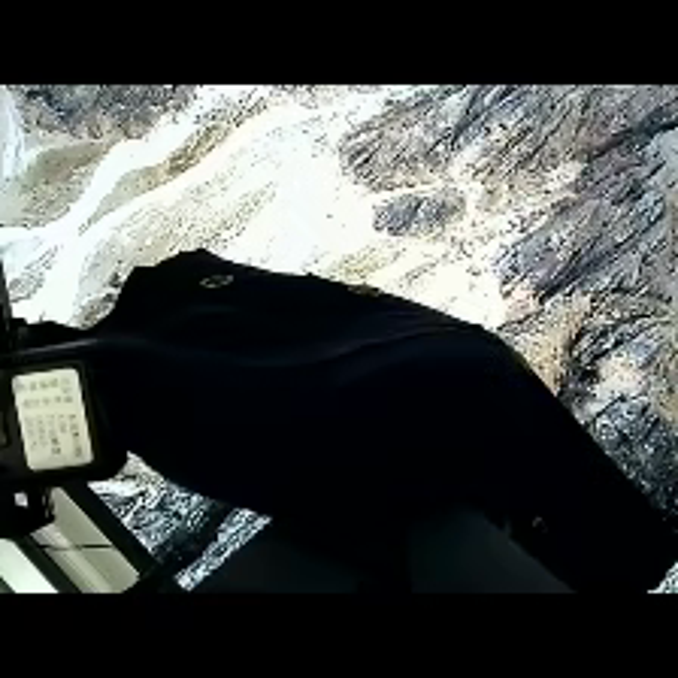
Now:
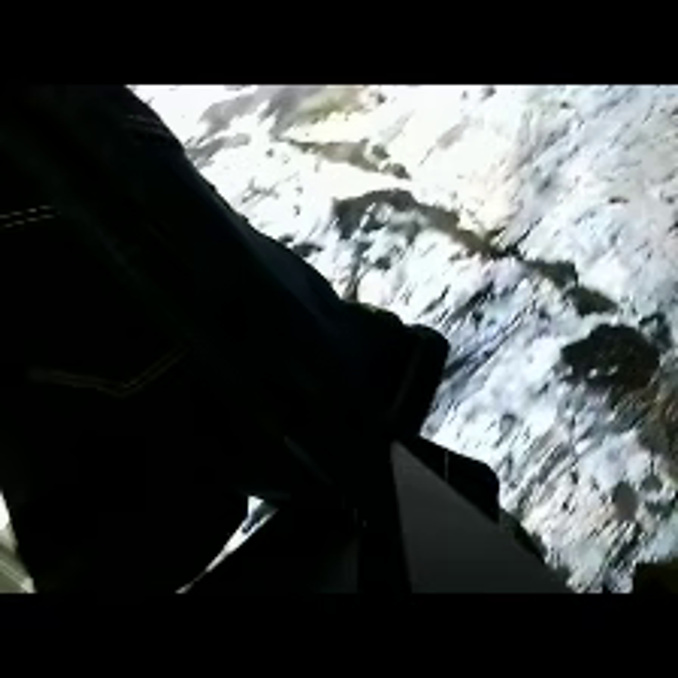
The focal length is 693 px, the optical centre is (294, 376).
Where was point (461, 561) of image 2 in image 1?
on the gripper
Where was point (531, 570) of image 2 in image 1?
on the gripper
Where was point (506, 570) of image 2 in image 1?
on the gripper
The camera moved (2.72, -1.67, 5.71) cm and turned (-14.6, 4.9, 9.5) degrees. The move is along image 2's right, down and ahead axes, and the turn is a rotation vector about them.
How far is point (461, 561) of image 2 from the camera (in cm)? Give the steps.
In image 1: it moves with the camera, so can't triangulate
Depth ≈ 10.8 cm
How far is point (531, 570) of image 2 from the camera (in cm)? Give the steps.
In image 1: it moves with the camera, so can't triangulate
Depth ≈ 10.5 cm
